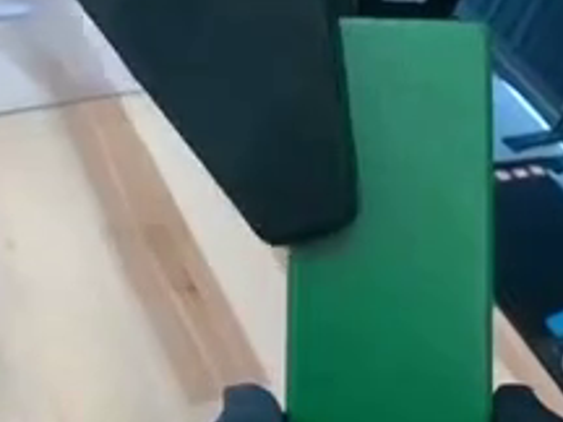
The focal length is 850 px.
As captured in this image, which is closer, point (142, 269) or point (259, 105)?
point (259, 105)

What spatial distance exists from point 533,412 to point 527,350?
0.34 m

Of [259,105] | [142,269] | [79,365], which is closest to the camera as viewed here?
[259,105]

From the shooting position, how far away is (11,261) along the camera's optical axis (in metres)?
0.36

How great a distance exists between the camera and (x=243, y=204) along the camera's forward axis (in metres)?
0.09

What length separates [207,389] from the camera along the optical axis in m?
0.34

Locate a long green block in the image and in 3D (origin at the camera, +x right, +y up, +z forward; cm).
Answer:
(389,329), at (1.2, -1.4, 9.5)

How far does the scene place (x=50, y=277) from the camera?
36.5cm

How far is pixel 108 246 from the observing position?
0.39m

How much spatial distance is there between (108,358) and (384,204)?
26.5cm

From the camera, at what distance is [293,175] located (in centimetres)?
9.3

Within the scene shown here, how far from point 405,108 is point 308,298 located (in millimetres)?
24

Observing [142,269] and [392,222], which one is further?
[142,269]

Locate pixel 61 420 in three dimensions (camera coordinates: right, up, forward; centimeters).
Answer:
(-8.3, -7.9, 31.3)

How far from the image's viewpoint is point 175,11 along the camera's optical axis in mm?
92

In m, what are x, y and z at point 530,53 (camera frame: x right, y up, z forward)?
(0.689, 0.432, 2.364)

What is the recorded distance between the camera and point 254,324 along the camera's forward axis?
1.238 ft

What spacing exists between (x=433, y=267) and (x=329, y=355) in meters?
0.02
